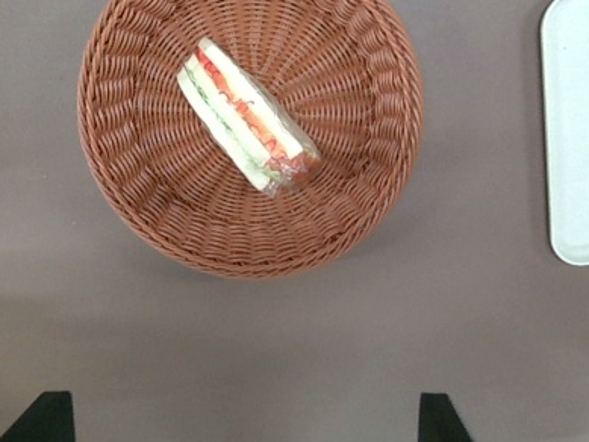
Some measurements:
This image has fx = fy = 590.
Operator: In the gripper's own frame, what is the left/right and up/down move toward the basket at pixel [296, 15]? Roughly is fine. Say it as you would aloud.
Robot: Right by fifteen millimetres / up by one hundred sixty-four millimetres.
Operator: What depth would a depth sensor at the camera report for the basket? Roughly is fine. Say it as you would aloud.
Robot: Five hundred ten millimetres.
